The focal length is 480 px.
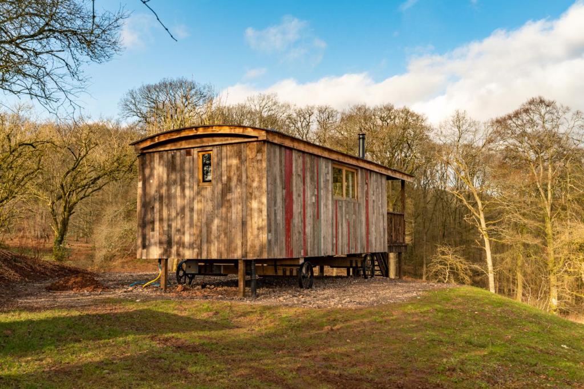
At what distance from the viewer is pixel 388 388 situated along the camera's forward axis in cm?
598

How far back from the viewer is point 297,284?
1375 centimetres

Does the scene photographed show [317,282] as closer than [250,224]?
No

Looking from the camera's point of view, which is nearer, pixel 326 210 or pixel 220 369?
pixel 220 369

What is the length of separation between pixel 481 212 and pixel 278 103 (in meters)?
14.2

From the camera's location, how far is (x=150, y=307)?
9297 millimetres

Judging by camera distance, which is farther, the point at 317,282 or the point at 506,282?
the point at 506,282

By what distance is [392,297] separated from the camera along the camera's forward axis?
38.4 ft

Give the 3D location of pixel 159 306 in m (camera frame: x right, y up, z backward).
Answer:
(-2.63, -2.23, -9.47)

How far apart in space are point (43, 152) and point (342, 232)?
37.4ft

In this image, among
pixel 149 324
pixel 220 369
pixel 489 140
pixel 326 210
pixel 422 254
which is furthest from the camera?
pixel 422 254

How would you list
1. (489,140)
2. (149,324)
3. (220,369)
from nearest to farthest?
(220,369)
(149,324)
(489,140)

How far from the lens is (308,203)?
12641mm

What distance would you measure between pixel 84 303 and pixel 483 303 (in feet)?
30.6

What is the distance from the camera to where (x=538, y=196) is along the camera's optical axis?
2362 centimetres

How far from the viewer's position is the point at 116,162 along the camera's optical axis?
829 inches

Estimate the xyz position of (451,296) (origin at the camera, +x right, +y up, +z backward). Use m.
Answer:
(4.23, -2.70, -12.56)

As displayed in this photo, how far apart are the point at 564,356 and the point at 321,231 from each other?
6.37 m

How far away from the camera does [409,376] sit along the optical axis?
6441mm

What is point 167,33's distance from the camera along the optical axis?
3.99m

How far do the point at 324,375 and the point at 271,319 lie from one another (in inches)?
107

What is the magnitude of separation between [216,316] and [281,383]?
3.34 m

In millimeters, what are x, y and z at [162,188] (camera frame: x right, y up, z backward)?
(-3316, 161, -12195)
